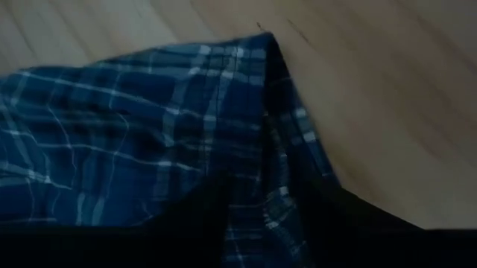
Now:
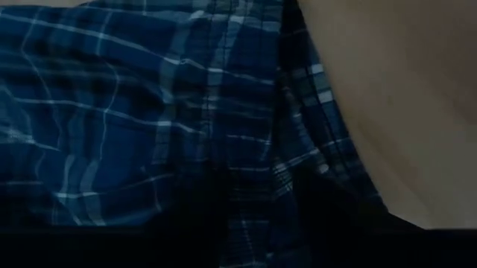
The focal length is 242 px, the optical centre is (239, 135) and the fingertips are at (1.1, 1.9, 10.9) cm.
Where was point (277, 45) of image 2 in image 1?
[262, 96]
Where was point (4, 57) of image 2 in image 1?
[31, 110]
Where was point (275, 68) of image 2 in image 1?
[262, 114]
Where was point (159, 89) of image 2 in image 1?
[161, 135]
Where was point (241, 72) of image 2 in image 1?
[233, 118]
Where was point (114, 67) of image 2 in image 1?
[124, 116]
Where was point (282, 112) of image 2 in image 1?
[270, 153]
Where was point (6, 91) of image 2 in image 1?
[31, 137]
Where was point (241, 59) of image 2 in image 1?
[231, 108]
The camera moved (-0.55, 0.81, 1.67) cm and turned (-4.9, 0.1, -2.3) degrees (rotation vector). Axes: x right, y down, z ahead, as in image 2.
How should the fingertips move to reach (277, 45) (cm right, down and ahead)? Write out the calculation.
Match in image 1: (262, 96)
Lens distortion: small
Without the rotation = (262, 96) rotated by (4.9, -0.1, 2.3) degrees = (264, 75)
Parallax in y = 75 - 45 = 30 px
Pixels from centre = 75 - 135 = -60 px
Depth = (focal length * move down - pixels from centre * move ahead) / parallax = (242 * 0.81 - (-60) * 1.67) / 30 = (196.02 - (-100.2)) / 30 = 296.22 / 30 = 9.9 cm
Right of the camera = (x - centre x) * depth / focal length = (277 - 239) * 9.9 / 242 = 1.6 cm
Down from the camera = (y - centre y) * depth / focal length = (45 - 135) * 9.9 / 242 = -3.7 cm
Offset = (right, down, depth) - fingertips = (1.6, -3.7, 9.9) - (1.1, 1.9, 10.9) = (0.5, -5.6, -1.0) cm
If I closed now, would that point be between the fingertips? no
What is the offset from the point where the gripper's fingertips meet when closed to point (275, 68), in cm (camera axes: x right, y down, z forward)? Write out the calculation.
Match in image 1: (262, 114)
Lens distortion: small
Without the rotation = (262, 114) rotated by (4.9, -0.1, 2.3) degrees = (263, 94)
Parallax in y = 94 - 68 = 26 px
Pixels from centre = 94 - 135 = -41 px
Depth = (focal length * move down - pixels from centre * move ahead) / parallax = (242 * 0.81 - (-41) * 1.67) / 26 = (196.02 - (-68.47)) / 26 = 264.49 / 26 = 10.2 cm
Right of the camera = (x - centre x) * depth / focal length = (275 - 239) * 10.2 / 242 = 1.5 cm
Down from the camera = (y - centre y) * depth / focal length = (68 - 135) * 10.2 / 242 = -2.8 cm
Offset = (right, down, depth) - fingertips = (1.5, -2.8, 10.2) - (1.1, 1.9, 10.9) = (0.4, -4.7, -0.7) cm
If I closed now, would that point be between the fingertips? no
